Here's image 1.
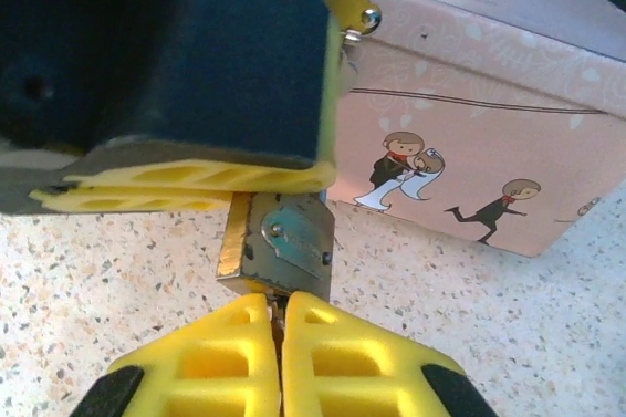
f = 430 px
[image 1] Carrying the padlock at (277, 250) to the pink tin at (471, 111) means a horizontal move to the right in the frame.
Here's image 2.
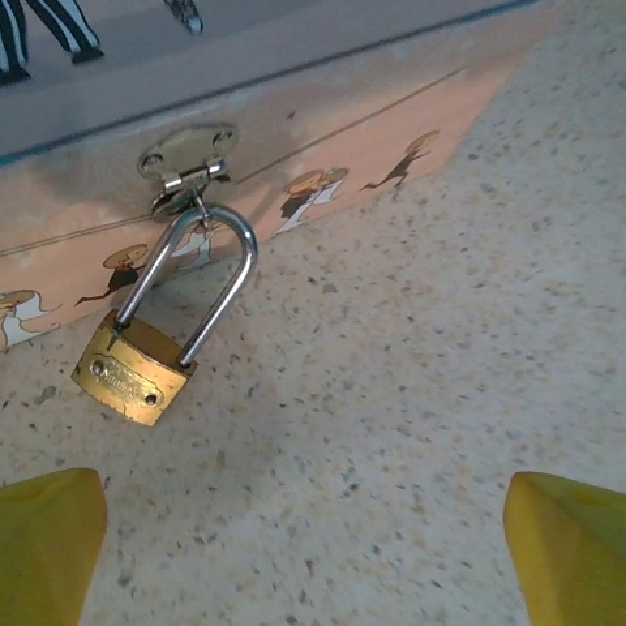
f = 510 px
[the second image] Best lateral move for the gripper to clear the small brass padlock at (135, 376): right.
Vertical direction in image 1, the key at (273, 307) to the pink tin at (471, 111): up.
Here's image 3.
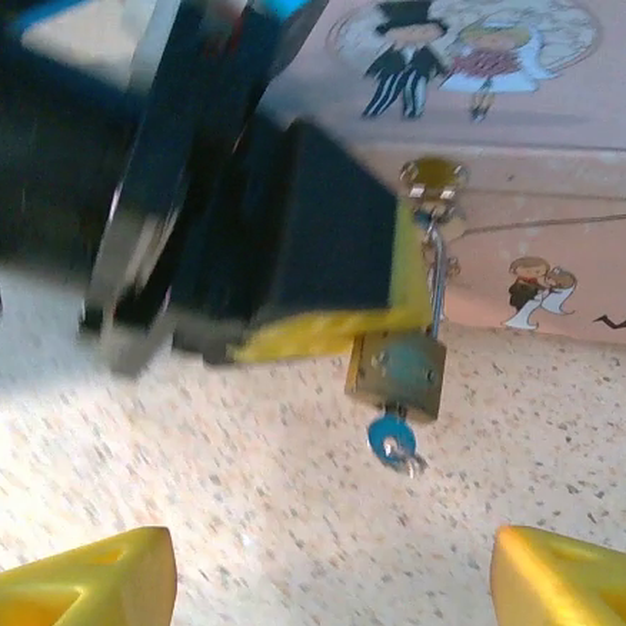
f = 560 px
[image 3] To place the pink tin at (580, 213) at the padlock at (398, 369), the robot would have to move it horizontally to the left in the image.
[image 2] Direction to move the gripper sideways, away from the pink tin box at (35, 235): right.
